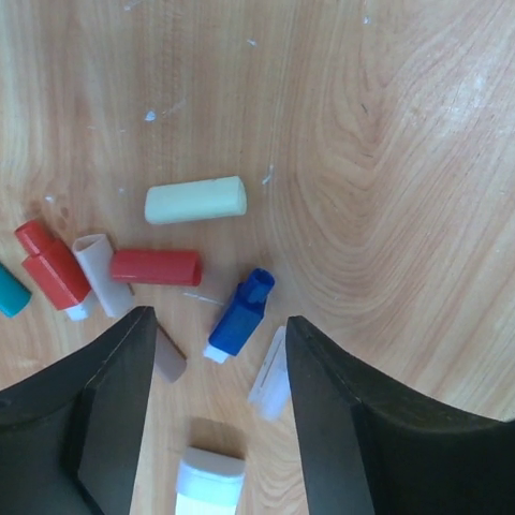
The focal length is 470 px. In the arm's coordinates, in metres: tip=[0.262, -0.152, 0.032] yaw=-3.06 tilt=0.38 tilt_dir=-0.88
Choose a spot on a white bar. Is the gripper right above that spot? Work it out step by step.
White bar: at (204, 199)
Where the gripper would land: (228, 293)
Gap right in the image ≈ -0.007 m
Gap up in the image ≈ 0.037 m
Image right, in the arm's axes = (cos(yaw), sin(yaw)) = (cos(-3.06), sin(-3.06)) = (-0.997, -0.082)
Image up, in the arm's axes = (-sin(yaw), cos(yaw)) = (0.082, -0.997)
Move = gap right × image right + gap up × image up = -0.007 × (-0.997, -0.082) + 0.037 × (0.082, -0.997) = (0.010, -0.036) m
New position = tip + move = (0.262, -0.152) + (0.010, -0.036) = (0.272, -0.188) m
Distance to move = √(0.010² + (-0.036)²) = 0.037 m
Lined up (within 0.02 m)? 0.037 ≥ 0.02, so no
